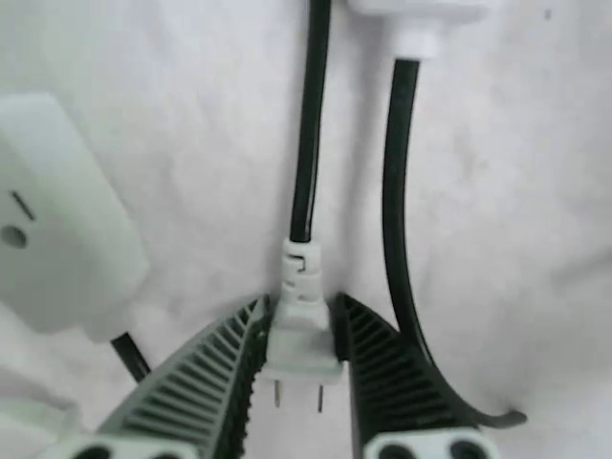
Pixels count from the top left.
The z-distance from the camera to the spot at pixel (320, 358) is 11.5 centimeters.
The scene depth at the spot at pixel (29, 124) is 10.6 centimeters.
The scene depth at the held plug at (297, 343) is 11.5 centimeters.
The spot at pixel (595, 141) sits 11.3 centimeters from the camera.
The additional distance from the camera to the spot at pixel (600, 445), beyond the spot at pixel (557, 52), is 4.6 centimeters.
The held plug at (297, 343) and the spot at pixel (595, 141) sit about 9.5 centimeters from each other.
From the lens, the spot at pixel (478, 308) is about 13.2 centimeters away.
The image puts the spot at pixel (293, 408) at a depth of 14.4 centimeters.
